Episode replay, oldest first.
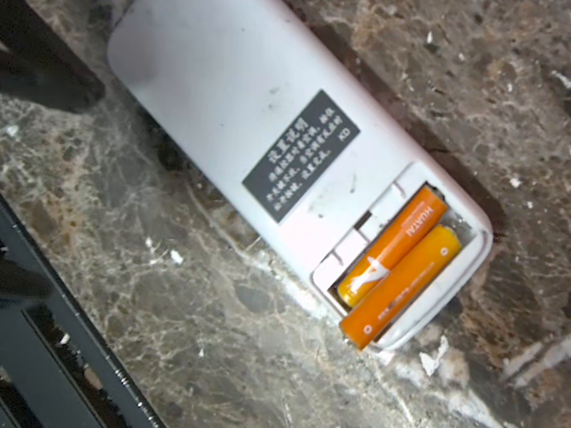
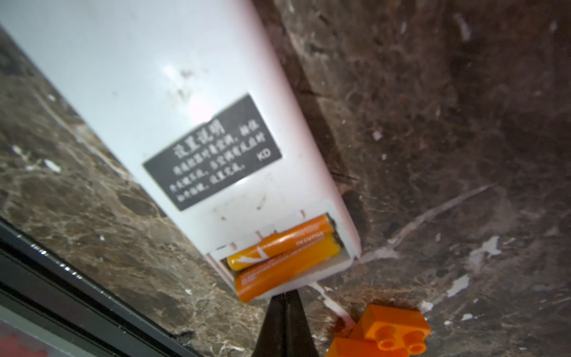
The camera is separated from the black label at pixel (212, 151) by 0.054 m.
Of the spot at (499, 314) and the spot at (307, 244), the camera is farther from the spot at (499, 314).
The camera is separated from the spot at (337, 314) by 0.114 m.
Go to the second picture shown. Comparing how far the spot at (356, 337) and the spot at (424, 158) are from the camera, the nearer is the spot at (424, 158).
